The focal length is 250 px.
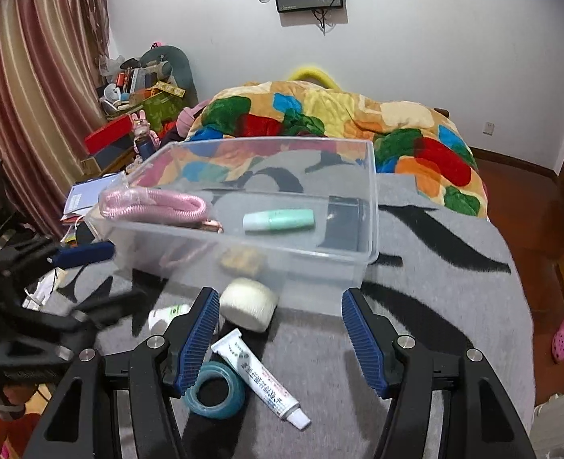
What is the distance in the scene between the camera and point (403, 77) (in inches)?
48.69

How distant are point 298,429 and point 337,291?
0.095m

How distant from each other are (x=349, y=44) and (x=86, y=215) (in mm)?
1638

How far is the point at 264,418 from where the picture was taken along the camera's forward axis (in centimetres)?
12.4

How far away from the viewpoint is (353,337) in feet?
0.320

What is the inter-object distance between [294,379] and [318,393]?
0.019m

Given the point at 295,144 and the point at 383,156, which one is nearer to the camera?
the point at 295,144

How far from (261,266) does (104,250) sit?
136 millimetres

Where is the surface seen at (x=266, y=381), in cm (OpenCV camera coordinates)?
(-0.9, 9.3, 13.2)

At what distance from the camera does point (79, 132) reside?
1244mm

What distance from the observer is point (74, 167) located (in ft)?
4.116

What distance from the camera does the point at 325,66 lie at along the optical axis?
1.343m

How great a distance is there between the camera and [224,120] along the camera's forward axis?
67.8 centimetres

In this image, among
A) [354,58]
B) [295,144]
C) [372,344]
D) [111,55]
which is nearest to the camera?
[372,344]

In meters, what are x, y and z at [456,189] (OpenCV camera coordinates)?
(0.390, -0.091, 0.450)

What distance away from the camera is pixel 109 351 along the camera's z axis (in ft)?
0.533

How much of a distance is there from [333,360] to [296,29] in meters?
1.716

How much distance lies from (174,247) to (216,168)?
0.160 m

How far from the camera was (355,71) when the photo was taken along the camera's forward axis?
1316 mm

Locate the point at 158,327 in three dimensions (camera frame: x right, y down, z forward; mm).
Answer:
(-90, 72, 156)

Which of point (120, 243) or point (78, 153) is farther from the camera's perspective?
point (78, 153)

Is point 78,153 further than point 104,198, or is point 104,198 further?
point 78,153

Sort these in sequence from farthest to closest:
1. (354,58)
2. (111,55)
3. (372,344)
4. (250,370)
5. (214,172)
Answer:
(111,55)
(354,58)
(214,172)
(250,370)
(372,344)
